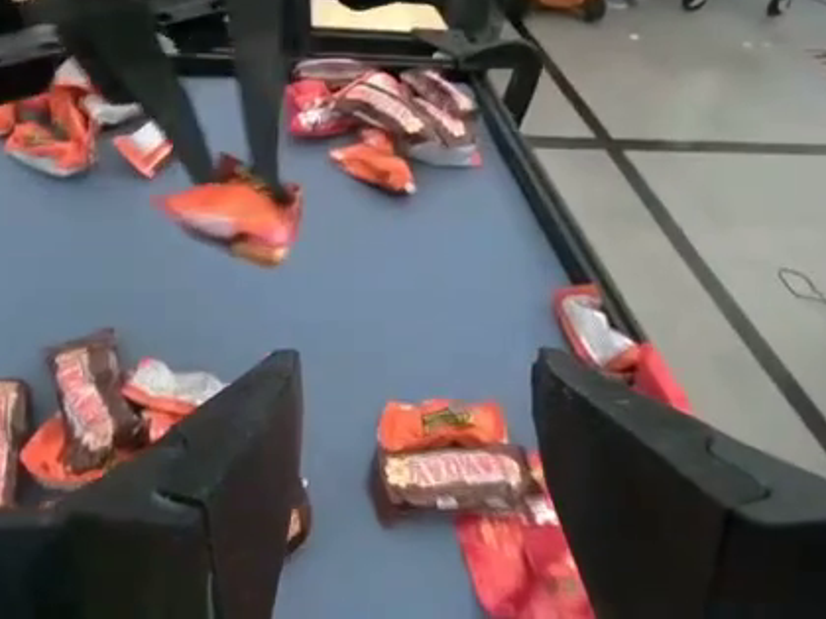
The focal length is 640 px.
Need the vertical delta between the gripper's pointing axis and the orange-wrapped candy seen at [435, 423] in gripper coordinates.
Answer:
15.4 cm down
Give the horizontal offset in the image from the fingertips to the orange-wrapped candy seen at [435, 423].
Answer:
3.3 cm right
How far ahead of the fingertips is the orange-wrapped candy seen at [435, 423], measured along the gripper's pointing direction?
Answer:
~21.3 cm
